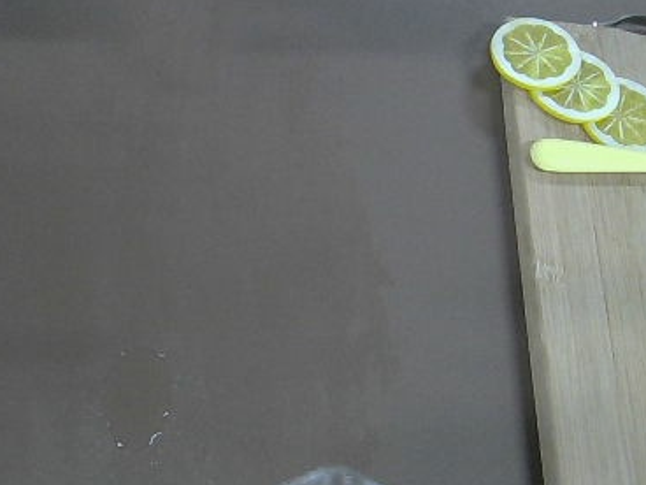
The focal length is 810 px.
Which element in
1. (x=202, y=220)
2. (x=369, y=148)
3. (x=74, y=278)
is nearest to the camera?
(x=74, y=278)

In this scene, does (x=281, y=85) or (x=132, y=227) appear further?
(x=281, y=85)

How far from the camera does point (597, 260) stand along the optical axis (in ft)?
1.632

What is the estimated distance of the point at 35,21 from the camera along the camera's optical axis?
50.9cm

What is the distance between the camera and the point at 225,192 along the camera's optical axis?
48.6 centimetres

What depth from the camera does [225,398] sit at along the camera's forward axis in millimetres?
437

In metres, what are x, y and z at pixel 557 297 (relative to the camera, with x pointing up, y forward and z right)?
(-0.032, 0.482, 0.133)

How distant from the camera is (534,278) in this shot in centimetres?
48.6

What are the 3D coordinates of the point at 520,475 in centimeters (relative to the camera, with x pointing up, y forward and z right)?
(-12.5, 45.3, 10.5)

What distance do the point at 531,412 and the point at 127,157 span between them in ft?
0.905

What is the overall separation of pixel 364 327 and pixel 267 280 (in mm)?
61

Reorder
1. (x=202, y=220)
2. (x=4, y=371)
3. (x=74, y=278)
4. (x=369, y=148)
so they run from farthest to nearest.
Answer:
(x=369, y=148)
(x=202, y=220)
(x=74, y=278)
(x=4, y=371)

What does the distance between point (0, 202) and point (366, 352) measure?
22.7 cm

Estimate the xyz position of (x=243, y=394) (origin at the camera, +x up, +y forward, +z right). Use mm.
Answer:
(-82, 439, -43)

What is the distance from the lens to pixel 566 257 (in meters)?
0.494

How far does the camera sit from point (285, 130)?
0.512 m

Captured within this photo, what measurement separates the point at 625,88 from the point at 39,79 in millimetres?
375

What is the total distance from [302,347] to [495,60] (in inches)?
9.05

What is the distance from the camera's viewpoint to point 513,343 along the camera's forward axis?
1.588ft

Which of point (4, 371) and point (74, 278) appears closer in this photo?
point (4, 371)

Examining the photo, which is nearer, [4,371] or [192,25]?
[4,371]

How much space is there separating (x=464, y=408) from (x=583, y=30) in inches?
10.85

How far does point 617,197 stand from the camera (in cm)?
51.7
